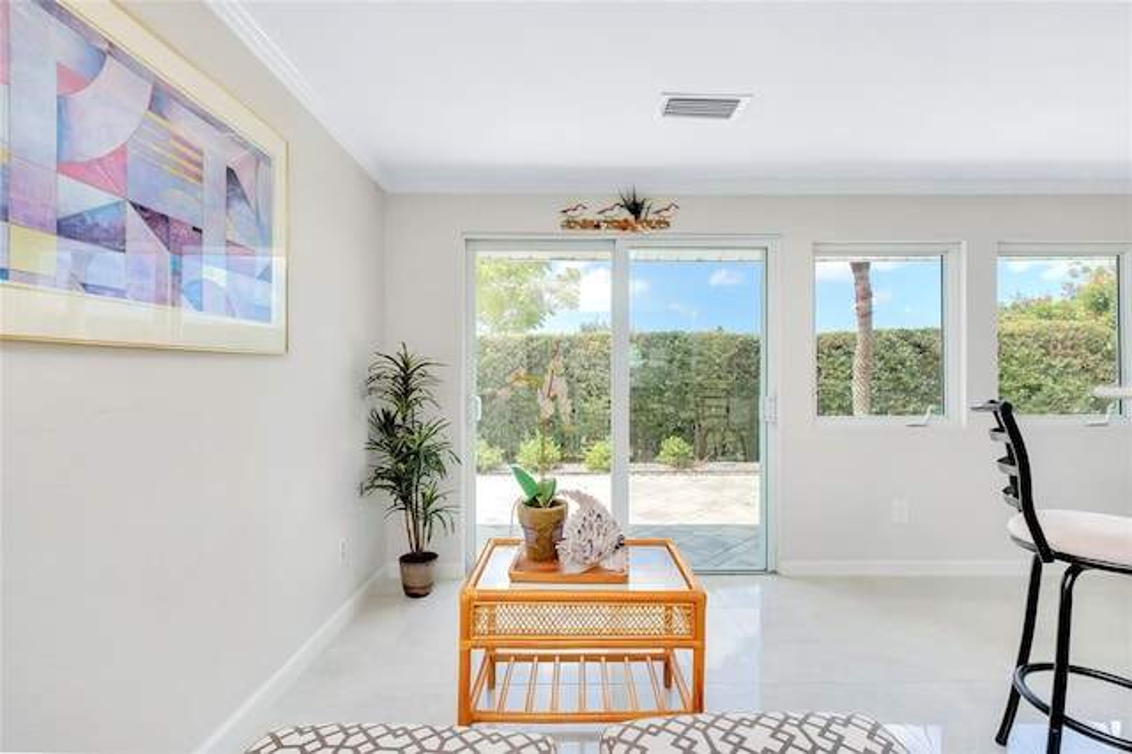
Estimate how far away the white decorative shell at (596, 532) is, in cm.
189.7
